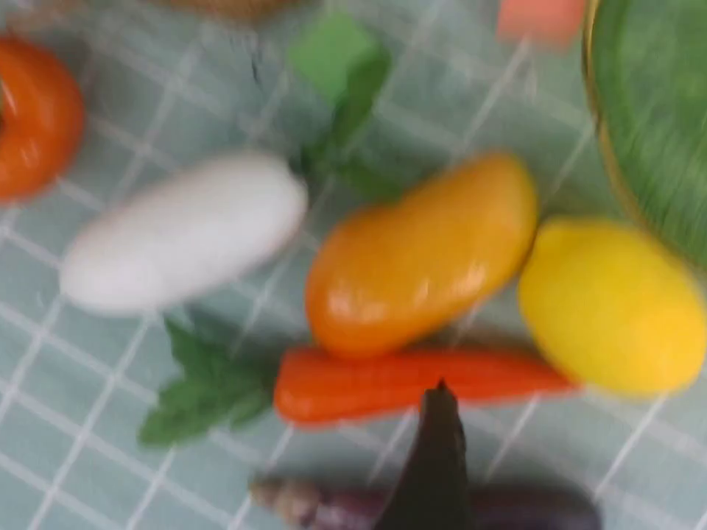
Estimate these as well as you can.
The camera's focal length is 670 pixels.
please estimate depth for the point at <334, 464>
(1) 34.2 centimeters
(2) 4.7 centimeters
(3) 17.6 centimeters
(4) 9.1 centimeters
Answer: 1
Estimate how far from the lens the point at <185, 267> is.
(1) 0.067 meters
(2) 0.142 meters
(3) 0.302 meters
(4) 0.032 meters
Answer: 3
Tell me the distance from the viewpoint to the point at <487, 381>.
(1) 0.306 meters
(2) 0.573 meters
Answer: 1
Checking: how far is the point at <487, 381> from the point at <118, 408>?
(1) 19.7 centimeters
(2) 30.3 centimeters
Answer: 1
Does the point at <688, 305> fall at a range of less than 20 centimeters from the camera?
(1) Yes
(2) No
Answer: 2
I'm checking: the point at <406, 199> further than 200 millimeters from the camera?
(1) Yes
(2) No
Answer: 1
